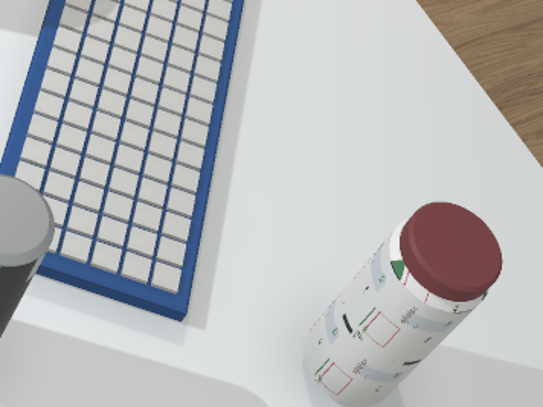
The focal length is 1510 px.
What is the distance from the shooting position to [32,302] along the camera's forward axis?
0.87 metres

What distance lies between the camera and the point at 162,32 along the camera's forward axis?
1004 millimetres

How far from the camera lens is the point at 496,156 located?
3.573 feet

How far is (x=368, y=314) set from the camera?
0.85m

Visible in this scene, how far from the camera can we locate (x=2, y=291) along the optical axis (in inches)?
29.40

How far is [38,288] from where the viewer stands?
2.885ft

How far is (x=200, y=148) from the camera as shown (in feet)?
3.16

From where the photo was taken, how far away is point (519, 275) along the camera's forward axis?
1034 millimetres
